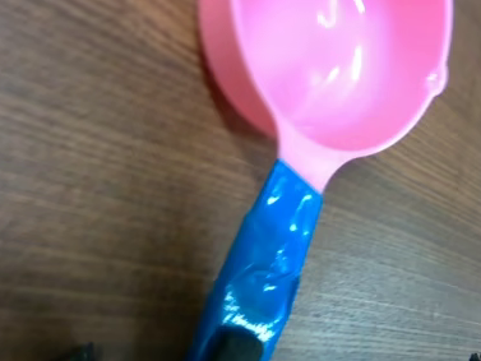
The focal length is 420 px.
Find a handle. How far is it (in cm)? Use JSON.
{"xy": [248, 308], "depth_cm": 10.1}
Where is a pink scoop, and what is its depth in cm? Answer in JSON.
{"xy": [327, 60], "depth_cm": 14.1}
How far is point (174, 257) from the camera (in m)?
0.11
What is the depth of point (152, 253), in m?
0.11
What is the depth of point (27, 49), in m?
0.09
